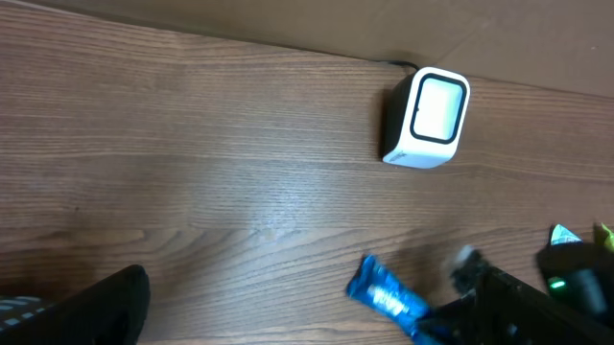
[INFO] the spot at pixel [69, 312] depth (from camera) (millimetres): 65
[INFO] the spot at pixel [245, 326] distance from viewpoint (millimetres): 374
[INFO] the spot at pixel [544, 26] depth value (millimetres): 402
